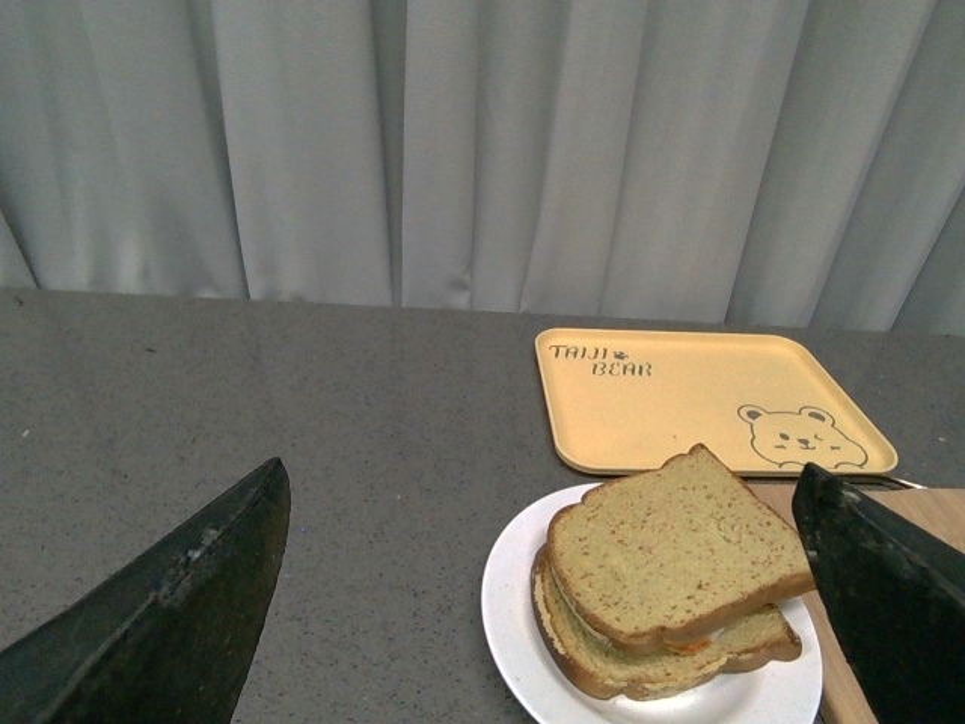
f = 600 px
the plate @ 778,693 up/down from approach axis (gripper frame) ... Down: 0.253 metres.
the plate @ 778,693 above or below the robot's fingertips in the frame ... Below.
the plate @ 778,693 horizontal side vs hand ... Right.
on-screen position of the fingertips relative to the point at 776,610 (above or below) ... Above.
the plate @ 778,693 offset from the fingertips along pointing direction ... 0.117 metres.
